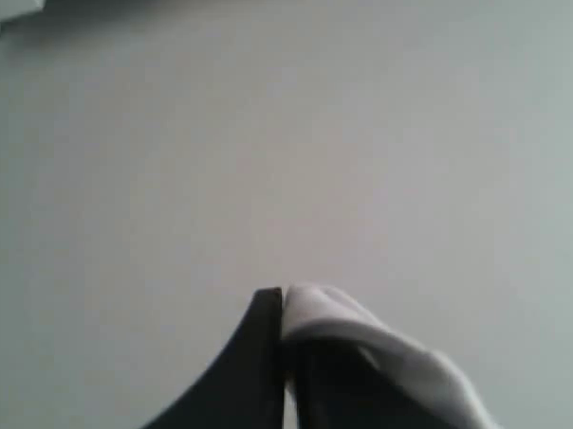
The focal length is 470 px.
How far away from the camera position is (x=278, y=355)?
0.095m

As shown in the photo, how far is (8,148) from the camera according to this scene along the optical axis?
1.526 ft

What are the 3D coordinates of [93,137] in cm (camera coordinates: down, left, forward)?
(-7.8, 19.5, 47.0)

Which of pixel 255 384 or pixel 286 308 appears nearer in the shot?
pixel 255 384

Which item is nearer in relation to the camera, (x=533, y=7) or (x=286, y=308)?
(x=286, y=308)

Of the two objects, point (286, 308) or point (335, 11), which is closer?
point (286, 308)

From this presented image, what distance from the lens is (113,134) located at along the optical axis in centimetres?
47.1

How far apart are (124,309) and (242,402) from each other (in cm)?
38.6

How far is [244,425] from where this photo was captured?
0.063m

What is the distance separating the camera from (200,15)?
1.661 ft

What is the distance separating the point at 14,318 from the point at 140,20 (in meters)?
0.327

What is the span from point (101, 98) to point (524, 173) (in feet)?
1.424

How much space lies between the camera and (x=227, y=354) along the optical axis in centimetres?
8.5

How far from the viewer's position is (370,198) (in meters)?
0.457

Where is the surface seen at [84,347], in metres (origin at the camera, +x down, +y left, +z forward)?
(0.117, 0.178, 0.417)

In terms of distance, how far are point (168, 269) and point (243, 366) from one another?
1.213 ft

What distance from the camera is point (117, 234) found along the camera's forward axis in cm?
44.4
